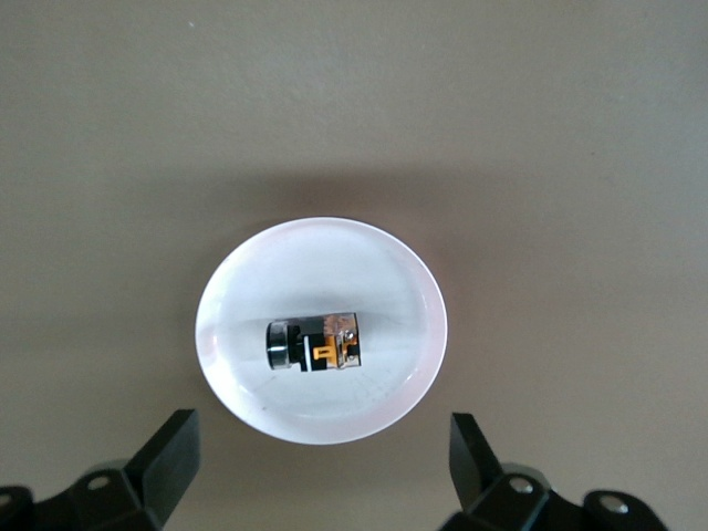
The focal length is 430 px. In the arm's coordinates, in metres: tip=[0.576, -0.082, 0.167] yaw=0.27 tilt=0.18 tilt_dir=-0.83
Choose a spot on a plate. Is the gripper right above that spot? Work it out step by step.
Plate: pixel (311, 266)
Going straight down, the gripper lands at: (321, 287)
Gap right in the image ≈ -0.008 m
Gap up in the image ≈ 0.018 m
Image right, in the arm's axes = (cos(yaw), sin(yaw)) = (cos(0.27), sin(0.27)) = (0.964, 0.267)
Image up, in the arm's axes = (-sin(yaw), cos(yaw)) = (-0.267, 0.964)
Move = gap right × image right + gap up × image up = -0.008 × (0.964, 0.267) + 0.018 × (-0.267, 0.964) = (-0.013, 0.015) m
Target = tip + move = (0.576, -0.082) + (-0.013, 0.015) = (0.563, -0.067) m
Distance to move = √((-0.013)² + 0.015²) = 0.01985 m
Lined up (within 0.02 m)? 0.01985 < 0.02, so yes
